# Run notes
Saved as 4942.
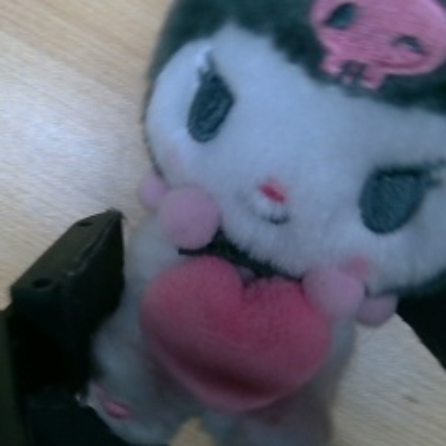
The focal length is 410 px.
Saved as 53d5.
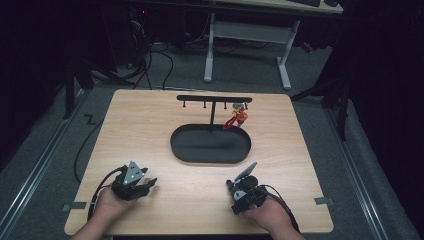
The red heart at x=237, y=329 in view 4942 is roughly 18 millimetres across.
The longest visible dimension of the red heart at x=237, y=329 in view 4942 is 27 millimetres.
